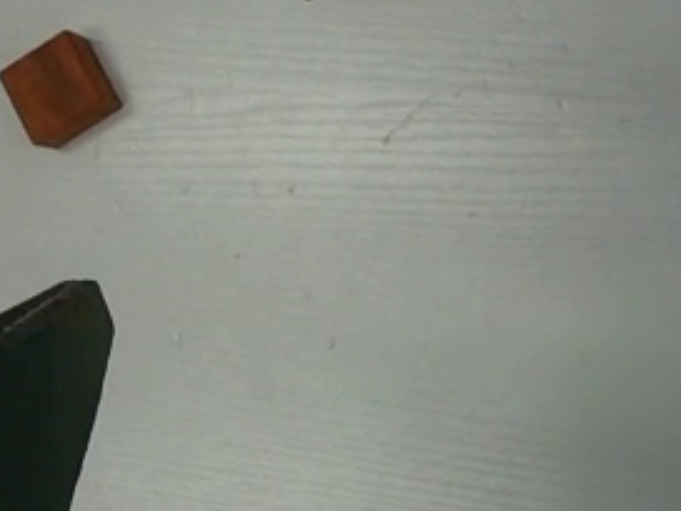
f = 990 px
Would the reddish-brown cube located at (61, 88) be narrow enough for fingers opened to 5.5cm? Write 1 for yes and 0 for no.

1

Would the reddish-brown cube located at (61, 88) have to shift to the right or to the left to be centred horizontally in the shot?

right

